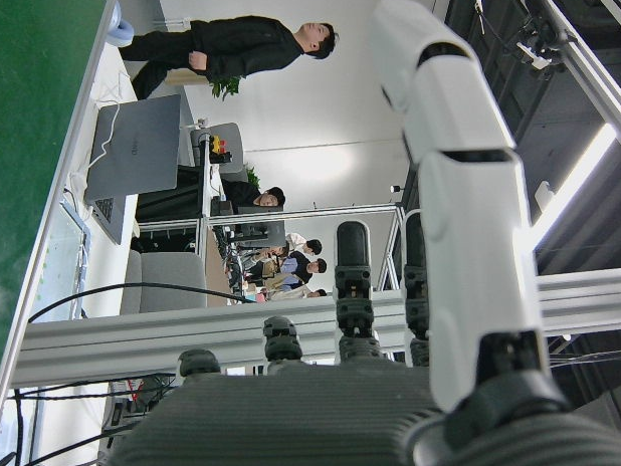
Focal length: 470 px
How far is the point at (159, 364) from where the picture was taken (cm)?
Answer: 47.0cm.
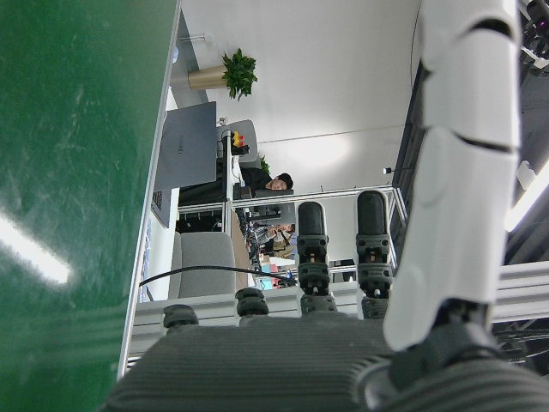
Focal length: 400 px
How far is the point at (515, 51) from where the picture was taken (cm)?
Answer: 7.6cm.
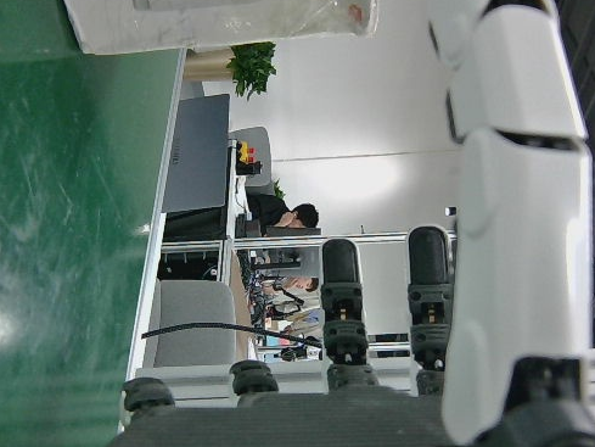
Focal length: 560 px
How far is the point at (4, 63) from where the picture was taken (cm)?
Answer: 21.5cm.
